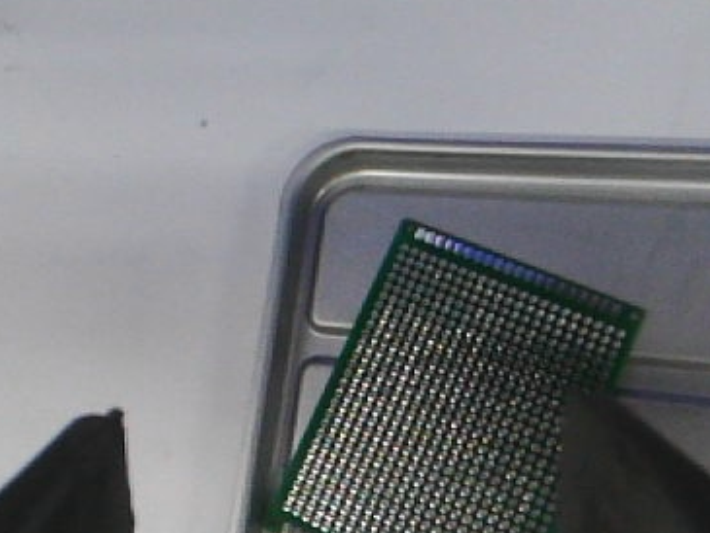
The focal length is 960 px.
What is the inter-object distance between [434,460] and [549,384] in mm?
31

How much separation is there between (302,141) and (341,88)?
0.058ft

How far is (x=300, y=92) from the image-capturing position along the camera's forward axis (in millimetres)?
258

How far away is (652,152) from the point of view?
22.3cm

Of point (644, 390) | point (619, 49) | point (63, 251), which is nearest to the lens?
point (644, 390)

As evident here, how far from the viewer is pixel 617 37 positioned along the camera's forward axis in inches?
9.52

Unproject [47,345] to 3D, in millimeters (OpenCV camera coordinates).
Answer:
(-82, 21, 256)

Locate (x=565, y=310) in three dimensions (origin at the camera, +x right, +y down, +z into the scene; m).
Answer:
(0.049, 0.010, 0.225)

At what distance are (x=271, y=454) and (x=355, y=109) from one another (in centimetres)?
9.1

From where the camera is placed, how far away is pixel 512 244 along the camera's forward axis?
0.23 metres

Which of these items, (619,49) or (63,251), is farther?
(63,251)

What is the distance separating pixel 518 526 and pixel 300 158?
0.347 feet

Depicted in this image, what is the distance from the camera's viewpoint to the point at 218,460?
0.24 m

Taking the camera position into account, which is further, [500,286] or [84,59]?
[84,59]

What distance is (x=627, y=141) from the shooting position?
0.23 metres

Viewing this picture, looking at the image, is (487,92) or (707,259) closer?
(707,259)

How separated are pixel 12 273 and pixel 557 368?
5.85 inches

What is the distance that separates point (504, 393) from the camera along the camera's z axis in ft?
0.73

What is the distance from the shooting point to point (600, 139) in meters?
0.24

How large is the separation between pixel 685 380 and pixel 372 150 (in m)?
0.09

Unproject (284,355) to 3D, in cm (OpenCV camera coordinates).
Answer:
(-1.7, 2.2, 23.7)

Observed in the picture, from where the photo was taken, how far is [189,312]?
0.25 metres

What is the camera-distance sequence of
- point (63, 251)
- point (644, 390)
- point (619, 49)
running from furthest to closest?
point (63, 251) > point (619, 49) > point (644, 390)
